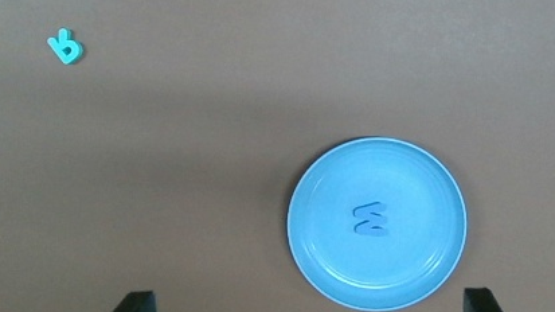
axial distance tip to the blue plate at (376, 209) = 41.4 centimeters
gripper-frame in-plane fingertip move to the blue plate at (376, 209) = right: 5.0 centimeters, then down: 10.4 centimeters
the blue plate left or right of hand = right
